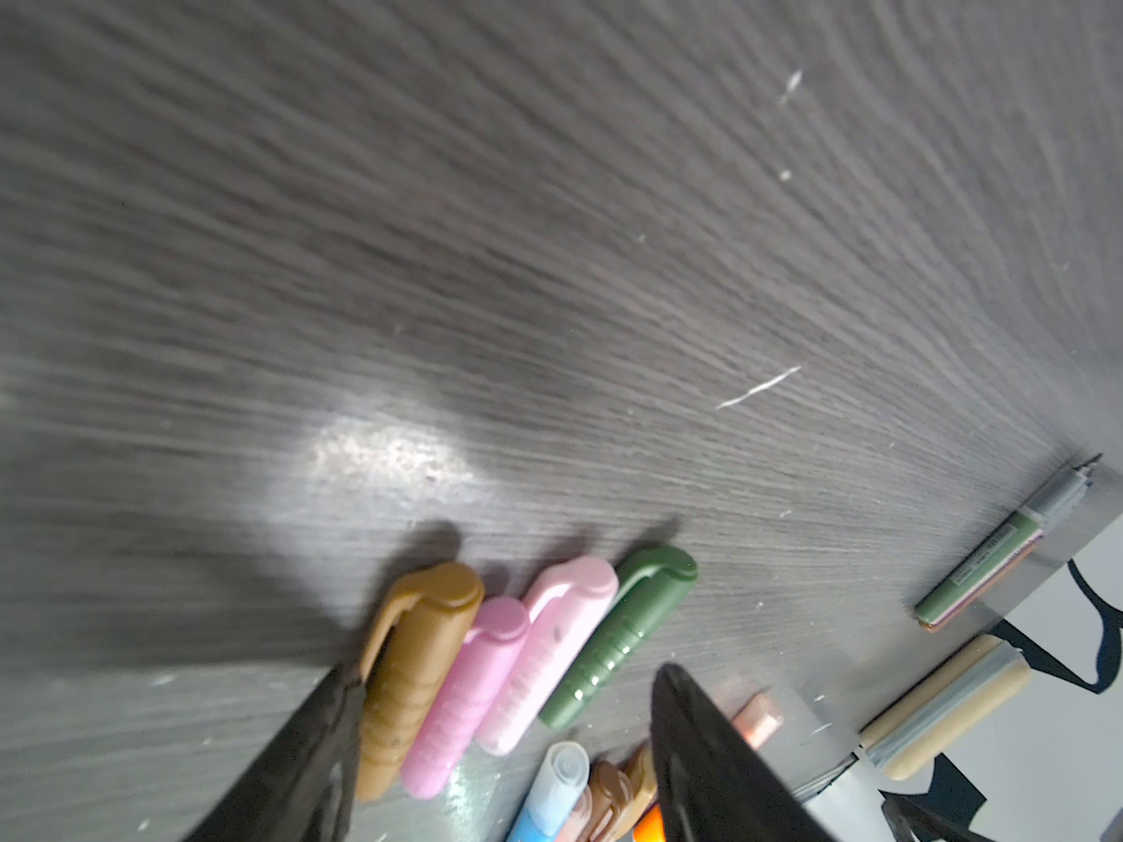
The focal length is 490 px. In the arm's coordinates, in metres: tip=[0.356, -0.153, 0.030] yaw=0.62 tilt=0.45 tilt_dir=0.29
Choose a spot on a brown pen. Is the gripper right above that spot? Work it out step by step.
Brown pen: pixel (433, 599)
Where the gripper would land: (478, 655)
Gap right in the picture ~ -0.007 m
Gap up in the picture ~ 0.019 m
Picture right, in the arm's axes = (cos(yaw), sin(yaw)) = (cos(0.62), sin(0.62)) = (0.814, 0.581)
Picture up, in the arm's axes = (-sin(yaw), cos(yaw)) = (-0.581, 0.814)
Move = gap right * picture right + gap up * picture up = -0.007 * (0.814, 0.581) + 0.019 * (-0.581, 0.814) = (-0.017, 0.011) m
Target = tip + move = (0.356, -0.153) + (-0.017, 0.011) = (0.339, -0.142) m
Length of the move = sqrt((-0.017)**2 + 0.011**2) = 0.02025 m
Lined up (within 0.02 m)? 0.02025 >= 0.02, so no
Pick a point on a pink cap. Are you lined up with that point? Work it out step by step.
Pink cap: pixel (481, 669)
Where the gripper would land: (478, 655)
Gap right in the picture ~ 0.001 m
Gap up in the picture ~ -0.004 m
Picture right, in the arm's axes = (cos(yaw), sin(yaw)) = (cos(0.62), sin(0.62)) = (0.814, 0.581)
Picture up, in the arm's axes = (-sin(yaw), cos(yaw)) = (-0.581, 0.814)
Move = gap right * picture right + gap up * picture up = 0.001 * (0.814, 0.581) + (-0.004) * (-0.581, 0.814) = (0.003, -0.003) m
Target = tip + move = (0.356, -0.153) + (0.003, -0.003) = (0.359, -0.156) m
Length of the move = sqrt(0.003**2 + (-0.003)**2) = 0.004 m
Lined up (within 0.02 m)? 0.004 < 0.02, so yes
